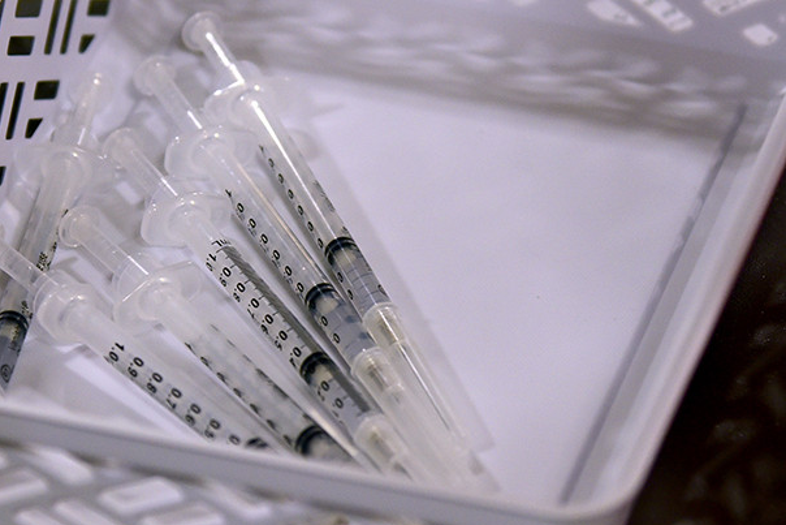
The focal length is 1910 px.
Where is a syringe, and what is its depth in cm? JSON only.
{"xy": [311, 207], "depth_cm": 51.8}
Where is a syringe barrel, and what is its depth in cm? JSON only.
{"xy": [163, 381], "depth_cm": 47.6}
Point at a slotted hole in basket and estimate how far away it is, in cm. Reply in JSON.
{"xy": [184, 521], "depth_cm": 45.1}
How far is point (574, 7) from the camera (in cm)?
55.4
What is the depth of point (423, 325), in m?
0.502
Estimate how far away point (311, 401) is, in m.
0.482
